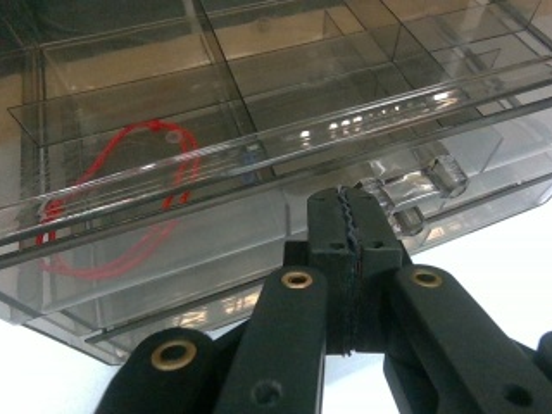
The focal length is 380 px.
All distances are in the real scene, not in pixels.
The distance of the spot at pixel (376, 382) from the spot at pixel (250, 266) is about 3.0 inches.
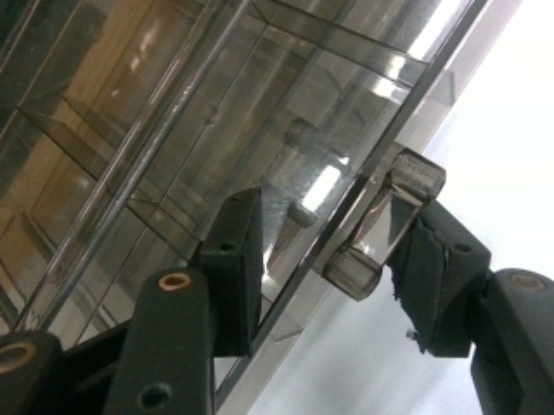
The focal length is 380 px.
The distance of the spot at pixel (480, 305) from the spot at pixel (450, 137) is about 4.4 inches.
